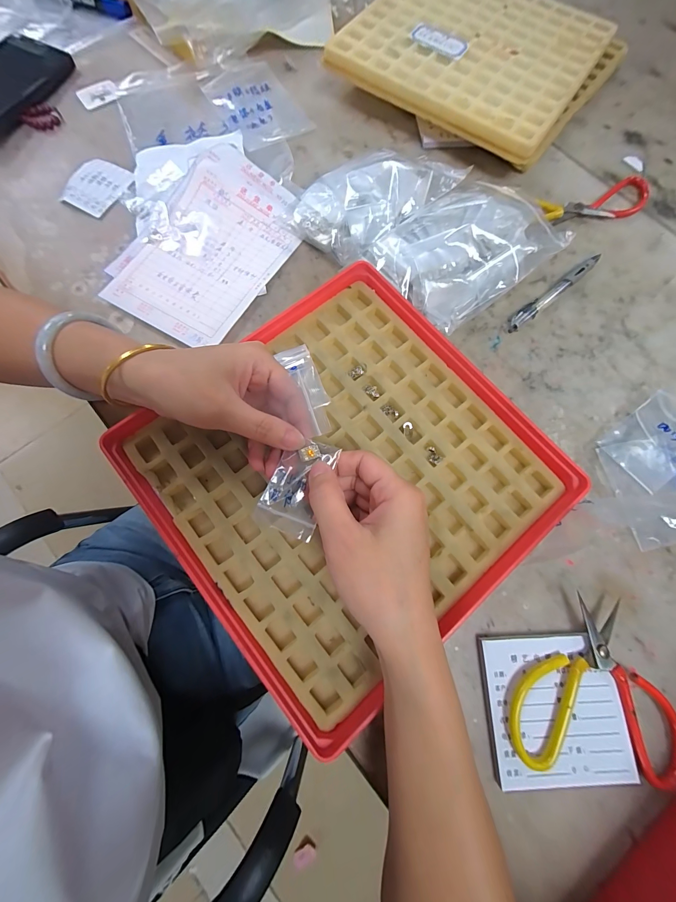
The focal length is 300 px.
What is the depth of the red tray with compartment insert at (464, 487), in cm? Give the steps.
Edge pixels: (101, 438), (378, 711)
Real size across the view ≈ 31.8 cm
Size in the image = √((378 - 101)² + (711 - 438)²) = 389 px
Distance from the camera = focal length × real size / size in the image = 300 × 31.8 / 389 = 24.5 cm
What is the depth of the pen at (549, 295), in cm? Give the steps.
Edge pixels: (507, 328), (600, 257)
Real size across the view ≈ 11.9 cm
Size in the image = √((600 - 507)² + (328 - 257)²) = 117 px
Distance from the camera = focal length × real size / size in the image = 300 × 11.9 / 117 = 30.5 cm
